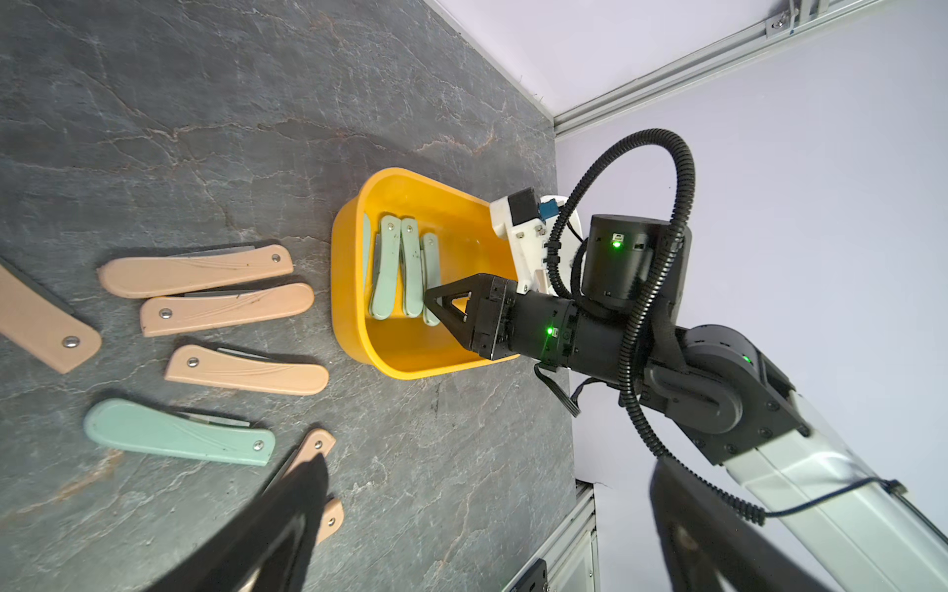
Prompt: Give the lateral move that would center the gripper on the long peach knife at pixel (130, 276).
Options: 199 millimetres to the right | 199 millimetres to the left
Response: 199 millimetres to the left

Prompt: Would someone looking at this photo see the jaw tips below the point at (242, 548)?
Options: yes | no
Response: no

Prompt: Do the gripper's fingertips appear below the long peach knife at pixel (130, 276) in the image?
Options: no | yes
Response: yes

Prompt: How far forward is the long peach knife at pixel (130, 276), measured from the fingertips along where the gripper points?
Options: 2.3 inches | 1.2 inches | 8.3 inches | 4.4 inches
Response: 4.4 inches

